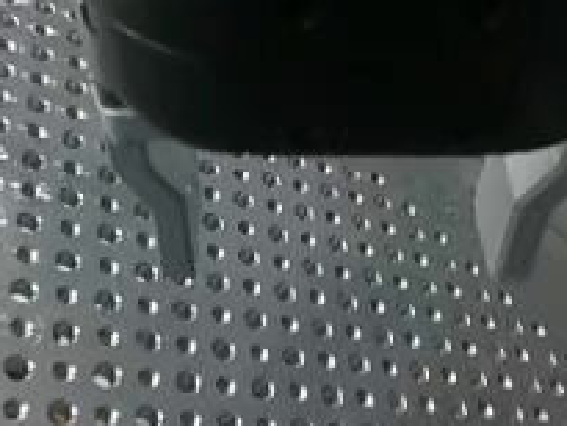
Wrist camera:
The spot at (x=56, y=186) is how far from the spot at (x=125, y=206) in m? Answer in a sentence.
A string stretched from the spot at (x=125, y=206) to the spot at (x=56, y=186) would measure 0.026 m.
Give the depth of the spot at (x=291, y=355) relative to the camera. In m, please. Answer in a sentence.
Looking through the camera, the spot at (x=291, y=355) is about 0.316 m away.
Compute the depth of the spot at (x=452, y=424) in camera coordinates. In m, please. Answer in a sentence.
In this image, the depth of the spot at (x=452, y=424) is roughly 0.327 m.
How far is the spot at (x=125, y=206) from where the picture was taken in m? Answer in a sentence.
The distance from the camera to the spot at (x=125, y=206) comes out to 0.319 m.
For the spot at (x=56, y=186) and the spot at (x=341, y=244), which is farther from the camera? Answer in a sentence.
Between the spot at (x=56, y=186) and the spot at (x=341, y=244), the more distant from the lens is the spot at (x=341, y=244).
